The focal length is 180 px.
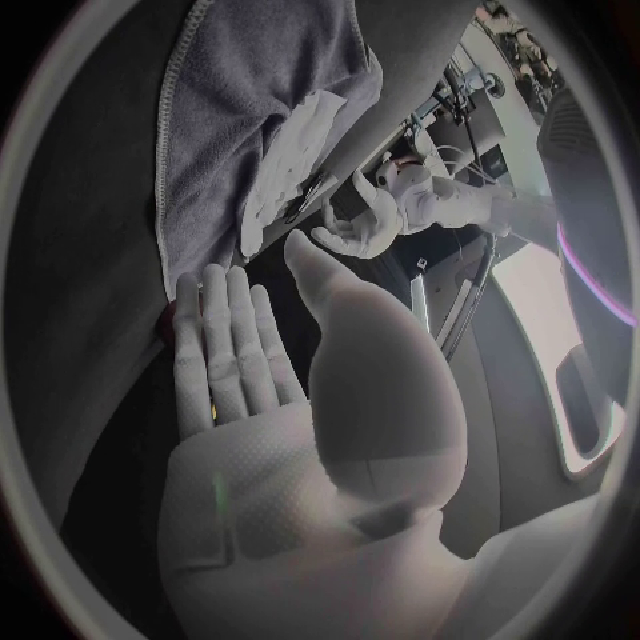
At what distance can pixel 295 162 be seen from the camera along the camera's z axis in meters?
0.199

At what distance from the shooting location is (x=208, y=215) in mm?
147

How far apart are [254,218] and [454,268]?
231.2 cm

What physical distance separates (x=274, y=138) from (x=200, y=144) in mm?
77

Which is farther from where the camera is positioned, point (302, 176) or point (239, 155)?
point (302, 176)

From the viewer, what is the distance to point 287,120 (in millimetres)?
121

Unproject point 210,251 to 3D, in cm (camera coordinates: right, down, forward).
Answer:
(-13.3, -6.8, 19.7)

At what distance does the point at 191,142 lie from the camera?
0.070 metres

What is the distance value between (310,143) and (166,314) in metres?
0.257

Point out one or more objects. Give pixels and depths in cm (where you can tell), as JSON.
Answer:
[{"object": "mask", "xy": [287, 175], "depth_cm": 21.3}, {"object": "mat", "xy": [240, 122]}]

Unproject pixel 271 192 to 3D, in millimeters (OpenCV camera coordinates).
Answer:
(-60, -138, 218)

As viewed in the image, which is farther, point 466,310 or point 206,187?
point 466,310

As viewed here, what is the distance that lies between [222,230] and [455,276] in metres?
2.286

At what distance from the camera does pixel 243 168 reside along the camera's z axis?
13.7 cm

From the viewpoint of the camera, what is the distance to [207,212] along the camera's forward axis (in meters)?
0.142

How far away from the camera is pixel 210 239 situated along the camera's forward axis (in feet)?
0.589

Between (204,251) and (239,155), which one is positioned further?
(204,251)

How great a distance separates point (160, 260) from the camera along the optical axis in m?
0.127
